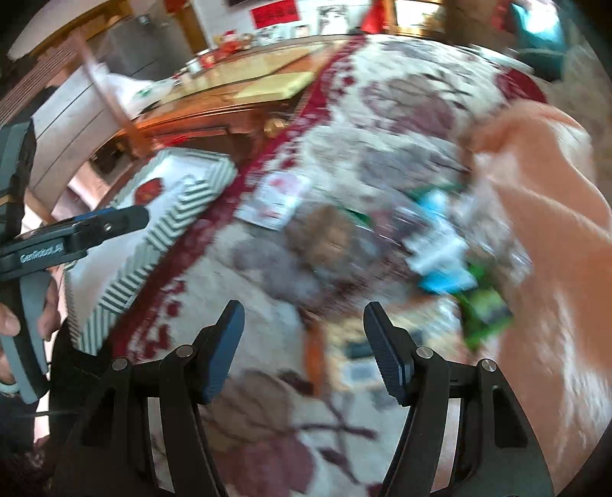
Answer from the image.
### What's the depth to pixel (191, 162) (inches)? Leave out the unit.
13.6

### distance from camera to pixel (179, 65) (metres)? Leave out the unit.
1.297

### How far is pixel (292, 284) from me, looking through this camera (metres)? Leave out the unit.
0.203

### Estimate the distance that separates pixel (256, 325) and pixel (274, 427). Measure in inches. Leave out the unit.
3.6

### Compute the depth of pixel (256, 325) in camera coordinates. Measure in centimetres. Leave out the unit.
19.6

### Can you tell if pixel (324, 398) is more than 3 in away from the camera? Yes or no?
Yes

